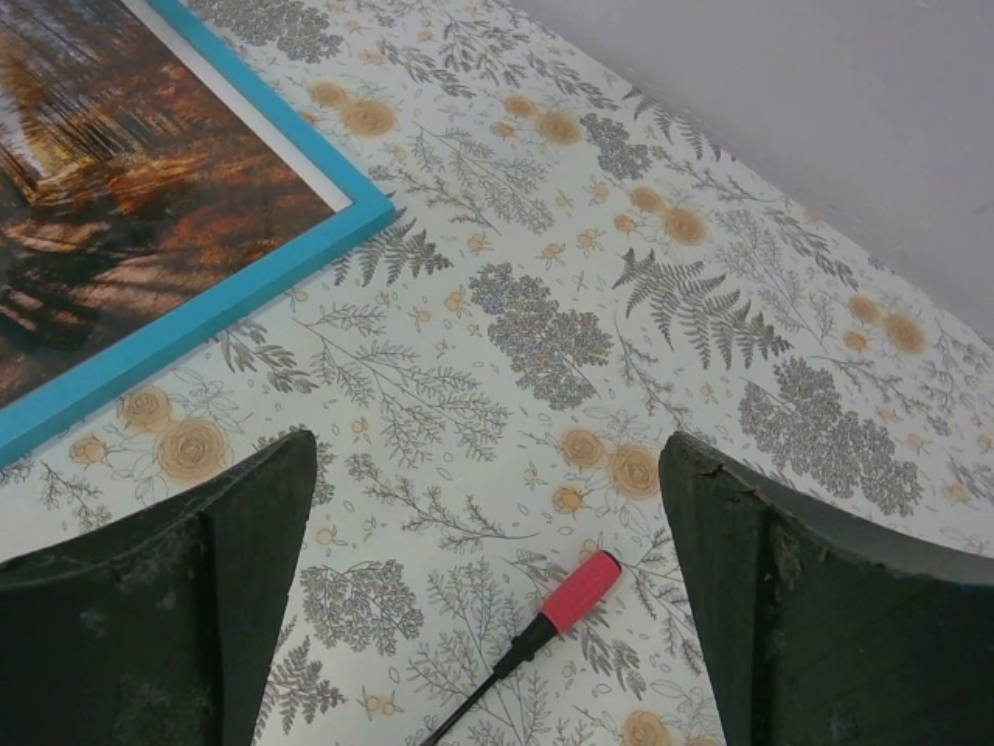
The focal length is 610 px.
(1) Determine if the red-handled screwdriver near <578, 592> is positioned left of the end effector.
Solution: no
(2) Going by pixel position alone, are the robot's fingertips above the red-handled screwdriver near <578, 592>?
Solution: yes
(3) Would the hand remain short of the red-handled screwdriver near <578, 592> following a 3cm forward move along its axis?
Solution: yes
